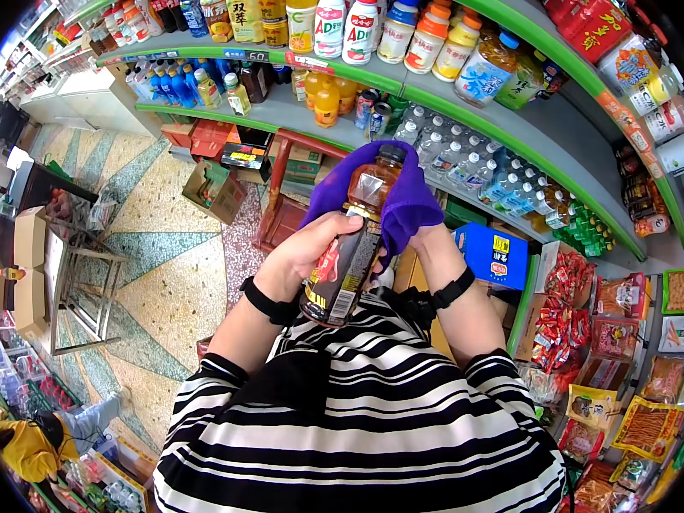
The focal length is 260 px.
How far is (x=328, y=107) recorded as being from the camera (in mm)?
735

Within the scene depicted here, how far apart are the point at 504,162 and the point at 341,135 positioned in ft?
1.906

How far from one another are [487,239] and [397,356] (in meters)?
0.676

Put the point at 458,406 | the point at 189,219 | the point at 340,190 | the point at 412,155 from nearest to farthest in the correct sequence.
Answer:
1. the point at 458,406
2. the point at 412,155
3. the point at 340,190
4. the point at 189,219

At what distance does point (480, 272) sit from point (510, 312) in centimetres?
53.4

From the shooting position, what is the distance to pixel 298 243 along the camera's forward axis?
0.307 metres

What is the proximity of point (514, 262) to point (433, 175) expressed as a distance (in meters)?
0.432

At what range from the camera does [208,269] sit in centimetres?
127.9

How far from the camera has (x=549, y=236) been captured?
0.853 meters

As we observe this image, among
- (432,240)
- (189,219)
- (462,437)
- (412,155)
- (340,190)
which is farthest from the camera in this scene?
(189,219)

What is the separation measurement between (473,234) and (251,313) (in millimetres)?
741

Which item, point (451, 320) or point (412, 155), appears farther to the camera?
point (451, 320)

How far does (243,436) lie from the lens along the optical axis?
181 mm

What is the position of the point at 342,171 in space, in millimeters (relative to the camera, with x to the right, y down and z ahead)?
(1, -100, 301)

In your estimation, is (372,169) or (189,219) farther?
(189,219)

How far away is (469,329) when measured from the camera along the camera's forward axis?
331mm

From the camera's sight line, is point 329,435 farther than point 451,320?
No

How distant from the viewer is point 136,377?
1.100 meters

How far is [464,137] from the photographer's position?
0.731 m

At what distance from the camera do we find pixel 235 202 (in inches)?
48.84

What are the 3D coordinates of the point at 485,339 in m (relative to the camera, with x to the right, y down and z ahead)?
(0.203, 0.118, 0.319)

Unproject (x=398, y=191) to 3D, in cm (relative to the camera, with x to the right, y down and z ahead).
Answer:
(5.6, -6.5, 25.4)

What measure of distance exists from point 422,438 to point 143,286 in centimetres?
157.6
